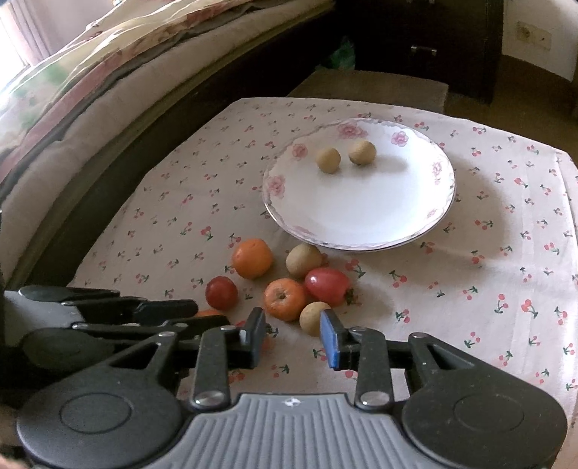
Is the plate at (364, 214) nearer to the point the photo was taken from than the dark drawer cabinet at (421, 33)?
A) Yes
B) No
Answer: A
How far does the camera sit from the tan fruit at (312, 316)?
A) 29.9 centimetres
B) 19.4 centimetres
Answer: B
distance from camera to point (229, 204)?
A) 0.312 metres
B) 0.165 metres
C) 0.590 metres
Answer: A
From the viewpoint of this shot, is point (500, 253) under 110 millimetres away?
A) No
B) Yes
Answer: A
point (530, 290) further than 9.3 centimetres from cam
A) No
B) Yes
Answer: B
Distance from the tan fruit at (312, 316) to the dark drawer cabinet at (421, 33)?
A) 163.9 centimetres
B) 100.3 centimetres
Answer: B
